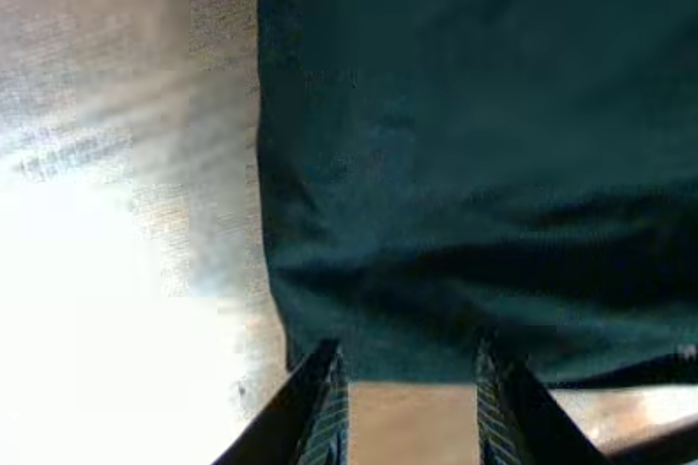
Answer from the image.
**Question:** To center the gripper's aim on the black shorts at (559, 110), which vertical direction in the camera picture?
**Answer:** up

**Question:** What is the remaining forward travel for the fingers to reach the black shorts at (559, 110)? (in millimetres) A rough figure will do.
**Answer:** 88

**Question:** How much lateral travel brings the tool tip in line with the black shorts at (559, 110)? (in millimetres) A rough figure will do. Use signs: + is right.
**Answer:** +42

